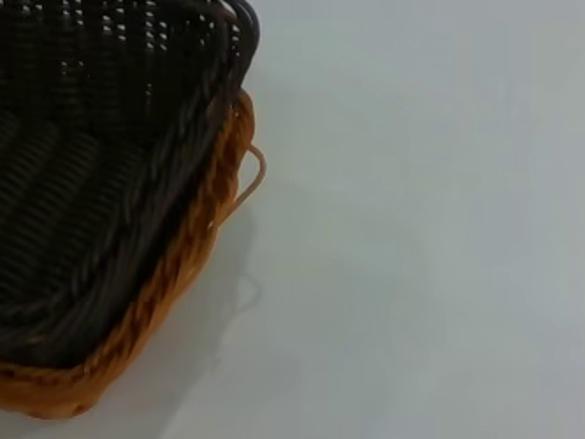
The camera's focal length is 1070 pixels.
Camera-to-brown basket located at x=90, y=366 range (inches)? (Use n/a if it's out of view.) 16.7 inches
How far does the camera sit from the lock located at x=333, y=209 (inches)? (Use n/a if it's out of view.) n/a
